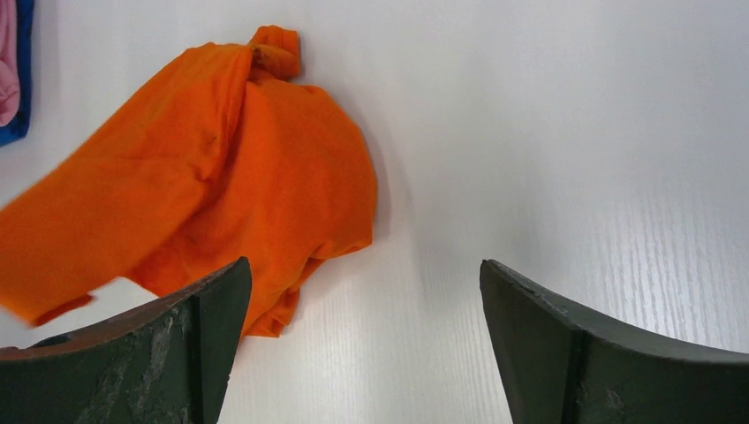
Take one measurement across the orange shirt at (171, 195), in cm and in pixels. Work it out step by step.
Real size ~ 19.4 cm
Endpoints: (107, 121), (285, 326)
Size in pixels = sqrt((285 - 107)**2 + (326 - 121)**2) = 271 px
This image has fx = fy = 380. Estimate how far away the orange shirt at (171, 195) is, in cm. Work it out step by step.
Distance from the camera = focal length * real size / size in pixels = 380 * 19.4 / 271 = 27.2 cm
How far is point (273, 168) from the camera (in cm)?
23.2
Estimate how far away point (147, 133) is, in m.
0.254
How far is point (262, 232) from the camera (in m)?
0.236
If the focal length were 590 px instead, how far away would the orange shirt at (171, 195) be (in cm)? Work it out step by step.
Distance from the camera = focal length * real size / size in pixels = 590 * 19.4 / 271 = 42.2 cm
